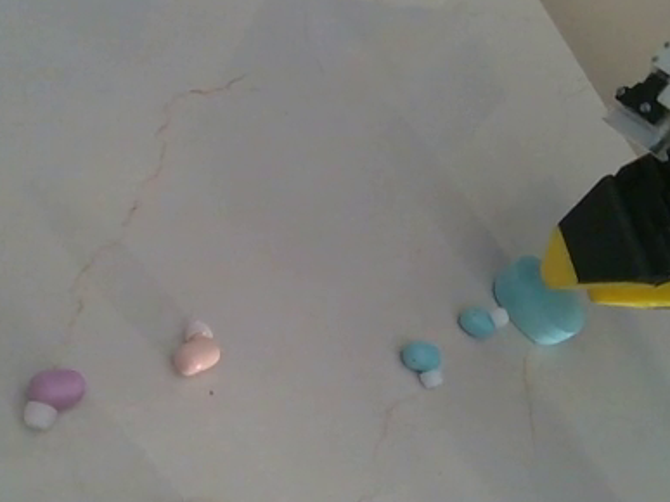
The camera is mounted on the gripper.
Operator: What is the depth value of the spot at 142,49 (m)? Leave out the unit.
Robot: 0.390
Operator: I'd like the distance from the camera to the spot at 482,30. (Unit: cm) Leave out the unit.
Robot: 62.7
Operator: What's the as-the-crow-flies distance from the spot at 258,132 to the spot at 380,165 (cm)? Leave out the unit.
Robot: 8.8
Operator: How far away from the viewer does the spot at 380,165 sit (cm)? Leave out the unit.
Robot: 45.2
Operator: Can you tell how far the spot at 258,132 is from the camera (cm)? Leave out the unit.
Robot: 40.7
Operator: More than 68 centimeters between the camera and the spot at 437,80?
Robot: No.
